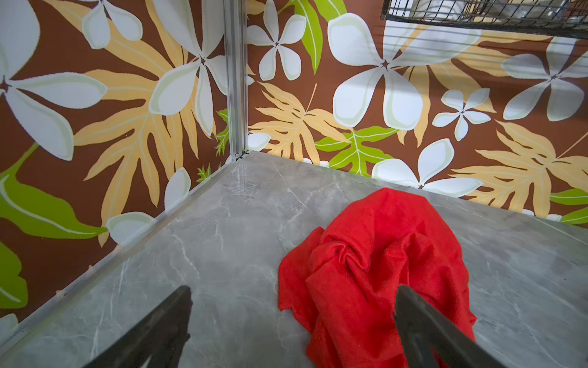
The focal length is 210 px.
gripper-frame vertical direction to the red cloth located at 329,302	down
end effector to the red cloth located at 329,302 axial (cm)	5.0
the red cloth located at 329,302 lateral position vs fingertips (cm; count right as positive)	3.2
